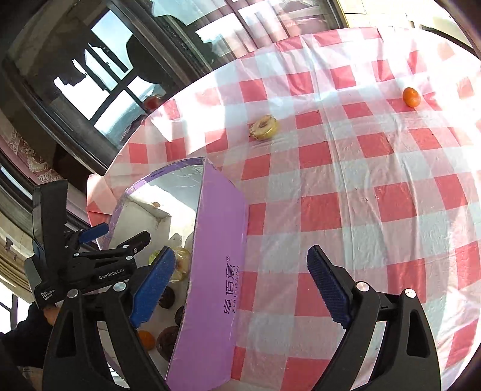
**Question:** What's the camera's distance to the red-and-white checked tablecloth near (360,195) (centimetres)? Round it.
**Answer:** 22

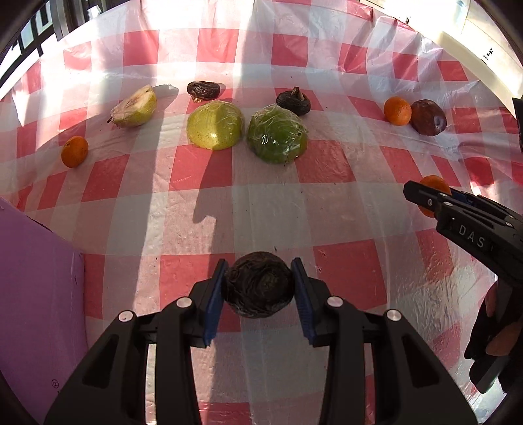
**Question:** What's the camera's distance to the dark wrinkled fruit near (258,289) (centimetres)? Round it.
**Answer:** 9

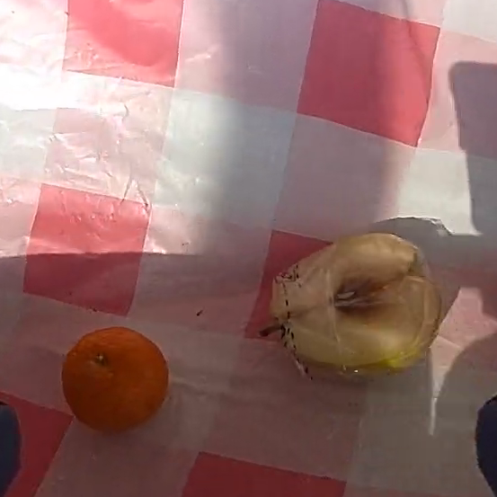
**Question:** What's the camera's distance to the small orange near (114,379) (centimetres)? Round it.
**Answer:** 20

